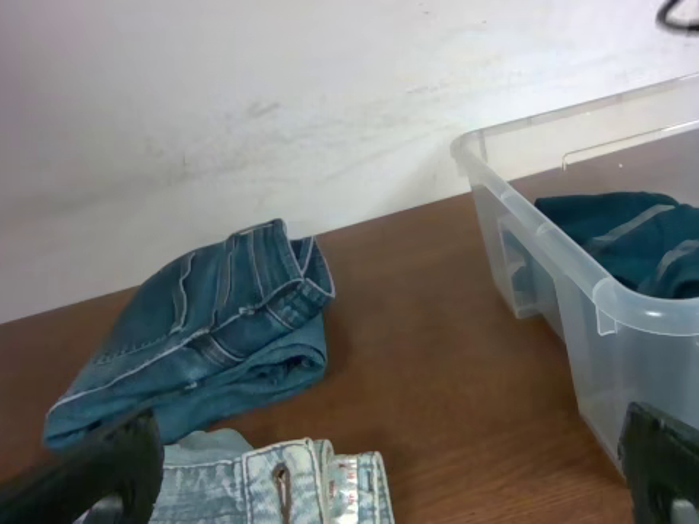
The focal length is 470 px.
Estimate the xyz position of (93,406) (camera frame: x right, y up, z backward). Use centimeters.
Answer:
(-18.7, -10.7, -36.6)

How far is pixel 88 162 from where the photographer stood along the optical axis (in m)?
0.578

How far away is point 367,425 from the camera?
326 millimetres

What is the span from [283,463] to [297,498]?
0.064 ft

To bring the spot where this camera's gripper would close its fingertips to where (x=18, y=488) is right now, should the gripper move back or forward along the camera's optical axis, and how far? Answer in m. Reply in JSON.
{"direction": "back", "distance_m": 0.027}

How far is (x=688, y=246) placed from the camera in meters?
0.267

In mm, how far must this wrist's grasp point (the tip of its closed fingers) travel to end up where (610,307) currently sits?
120

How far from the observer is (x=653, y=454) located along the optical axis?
0.079 metres

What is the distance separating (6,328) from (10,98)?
291 mm

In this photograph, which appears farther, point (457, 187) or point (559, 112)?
point (457, 187)

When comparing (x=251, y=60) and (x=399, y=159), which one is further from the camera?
(x=399, y=159)

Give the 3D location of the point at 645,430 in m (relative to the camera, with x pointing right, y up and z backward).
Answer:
(0.054, -0.031, -0.081)

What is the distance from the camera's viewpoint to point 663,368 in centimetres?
17.8

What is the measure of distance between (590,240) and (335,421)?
0.223 meters

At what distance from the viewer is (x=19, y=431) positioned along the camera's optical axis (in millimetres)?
439

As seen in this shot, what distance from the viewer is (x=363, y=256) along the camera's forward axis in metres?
0.546

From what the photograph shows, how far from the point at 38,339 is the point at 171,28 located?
390mm

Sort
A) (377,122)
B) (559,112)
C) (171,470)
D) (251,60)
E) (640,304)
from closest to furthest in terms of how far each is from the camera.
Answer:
(640,304)
(171,470)
(559,112)
(251,60)
(377,122)

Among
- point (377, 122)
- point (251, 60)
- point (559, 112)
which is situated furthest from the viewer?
point (377, 122)

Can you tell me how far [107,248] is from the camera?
24.67 inches

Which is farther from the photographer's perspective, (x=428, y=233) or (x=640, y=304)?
(x=428, y=233)

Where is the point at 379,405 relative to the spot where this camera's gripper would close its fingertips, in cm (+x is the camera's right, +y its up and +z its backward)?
(1.4, -6.9, -24.4)

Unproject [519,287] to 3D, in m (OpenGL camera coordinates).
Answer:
(0.135, -0.020, -0.363)

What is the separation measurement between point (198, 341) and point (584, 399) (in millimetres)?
275

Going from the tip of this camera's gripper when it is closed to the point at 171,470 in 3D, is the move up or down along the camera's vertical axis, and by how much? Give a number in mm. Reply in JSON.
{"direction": "down", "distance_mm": 81}

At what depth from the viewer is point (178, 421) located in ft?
1.165

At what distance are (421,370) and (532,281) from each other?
11.0 centimetres
